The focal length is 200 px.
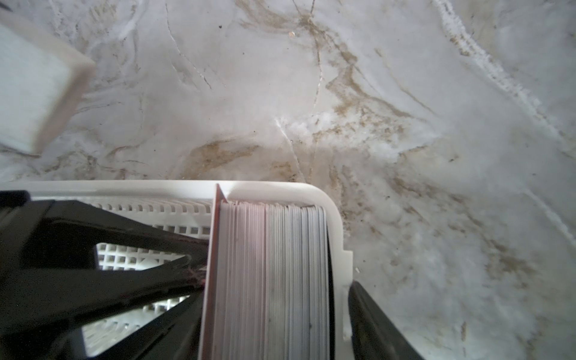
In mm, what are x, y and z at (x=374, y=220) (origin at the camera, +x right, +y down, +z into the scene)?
(56, 24, 131)

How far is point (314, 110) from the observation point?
0.480ft

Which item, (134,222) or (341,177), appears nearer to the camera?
(134,222)

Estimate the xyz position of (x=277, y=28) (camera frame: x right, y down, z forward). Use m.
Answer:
(-0.008, -0.114, 0.162)

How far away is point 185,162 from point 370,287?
0.504 ft

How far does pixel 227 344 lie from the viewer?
0.078m

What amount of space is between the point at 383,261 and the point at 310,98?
11.3 centimetres

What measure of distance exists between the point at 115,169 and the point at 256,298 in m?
0.168

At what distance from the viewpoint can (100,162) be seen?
0.563ft

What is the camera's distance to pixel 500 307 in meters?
0.115

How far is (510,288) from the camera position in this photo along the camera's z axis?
0.379 feet

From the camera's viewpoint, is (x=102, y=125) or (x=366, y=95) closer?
(x=366, y=95)

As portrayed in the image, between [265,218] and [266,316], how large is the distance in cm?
3.5

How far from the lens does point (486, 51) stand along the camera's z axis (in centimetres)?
13.5

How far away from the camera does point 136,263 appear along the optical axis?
146mm

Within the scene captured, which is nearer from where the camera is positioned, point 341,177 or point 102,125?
point 341,177

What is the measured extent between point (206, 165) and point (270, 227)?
93 mm

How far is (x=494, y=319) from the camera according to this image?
0.376 feet

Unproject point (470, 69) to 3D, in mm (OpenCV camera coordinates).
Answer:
(120, -68, 135)

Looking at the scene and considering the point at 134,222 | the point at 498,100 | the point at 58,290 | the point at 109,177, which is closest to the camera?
the point at 58,290

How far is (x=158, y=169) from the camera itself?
159 millimetres

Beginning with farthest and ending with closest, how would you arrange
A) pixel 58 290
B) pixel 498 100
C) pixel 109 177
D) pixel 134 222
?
pixel 109 177 → pixel 498 100 → pixel 134 222 → pixel 58 290

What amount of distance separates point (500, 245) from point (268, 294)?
5.37 inches
